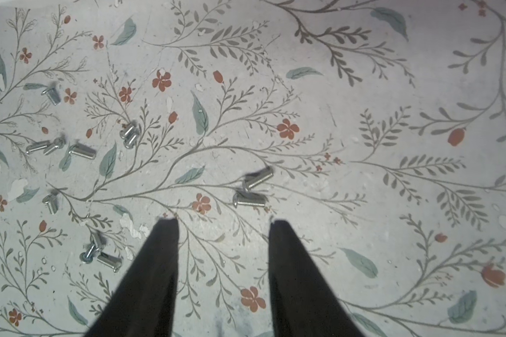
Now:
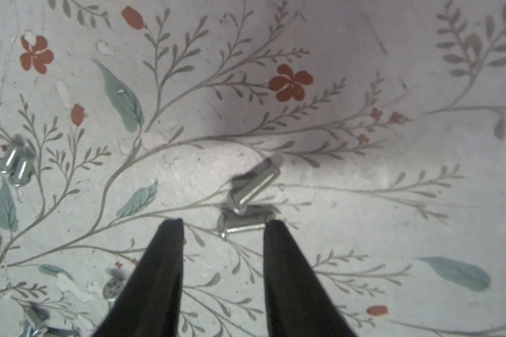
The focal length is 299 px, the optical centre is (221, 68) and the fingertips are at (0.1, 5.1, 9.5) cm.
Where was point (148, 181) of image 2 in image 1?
[199, 165]
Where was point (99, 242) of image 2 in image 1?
[158, 197]
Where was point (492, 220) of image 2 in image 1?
[380, 231]
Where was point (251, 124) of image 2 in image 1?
[263, 146]
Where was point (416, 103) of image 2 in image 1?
[347, 155]
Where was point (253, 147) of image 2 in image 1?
[261, 159]
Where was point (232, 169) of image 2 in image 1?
[247, 168]
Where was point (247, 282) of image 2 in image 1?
[240, 244]
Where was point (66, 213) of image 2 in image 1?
[145, 174]
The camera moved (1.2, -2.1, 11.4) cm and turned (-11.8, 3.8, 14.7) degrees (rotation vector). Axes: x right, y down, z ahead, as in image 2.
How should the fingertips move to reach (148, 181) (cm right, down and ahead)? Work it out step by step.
In image 1: (199, 165)
Lens distortion: small
Corrected for the turn = (199, 165) rotated by (11.8, -3.8, -14.7) degrees = (197, 106)
Disparity in y = 106 − 181 = -75 px
Pixels from centre = 106 − 68 = 38 px
Depth = (focal length × move down − pixels from centre × move ahead) / disparity = (299 × (-2.1) − 38 × 11.4) / (-75) = (-627.9 − 433.2) / (-75) = -1061.1 / (-75) = 14.1 cm
Right of the camera ≈ -3.4 cm
Down from the camera ≈ 5.0 cm
From the fingertips = (right, down, depth) − fingertips = (-3.4, 5.0, 14.1) − (0.1, 5.1, 9.5) = (-3.5, -0.1, 4.6) cm
Between the fingers? no
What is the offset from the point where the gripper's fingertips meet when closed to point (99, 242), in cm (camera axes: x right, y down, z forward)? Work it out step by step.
In image 1: (158, 197)
Lens distortion: small
Corrected for the turn = (158, 197) rotated by (11.8, -3.8, -14.7) degrees = (168, 144)
Disparity in y = 144 − 242 = -98 px
Pixels from centre = 144 − 68 = 76 px
Depth = (focal length × move down − pixels from centre × move ahead) / disparity = (299 × (-2.1) − 76 × 11.4) / (-98) = (-627.9 − 866.4) / (-98) = -1494.3 / (-98) = 15.2 cm
Right of the camera ≈ -6.2 cm
Down from the camera ≈ 8.3 cm
From the fingertips = (right, down, depth) − fingertips = (-6.2, 8.3, 15.2) − (0.1, 5.1, 9.5) = (-6.3, 3.2, 5.7) cm
Between the fingers? no
